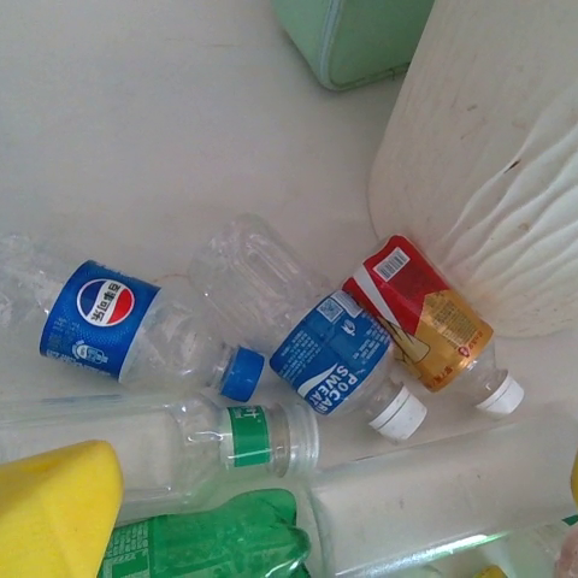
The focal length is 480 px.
[INFO] forward fingertip travel left to the Pocari Sweat bottle at <322, 342>: 0.150m
[INFO] hand lateral shift for the red-and-orange-labelled bottle at <446, 343>: right: 0.062m
[INFO] gripper translation to the pale green box at <357, 42>: right: 0.011m, up: 0.086m and forward: 0.346m
[INFO] the green bottle at <247, 536> left/right from fingers: left: 0.044m
[INFO] fingertip plane to the green bottle at <247, 536>: 0.078m
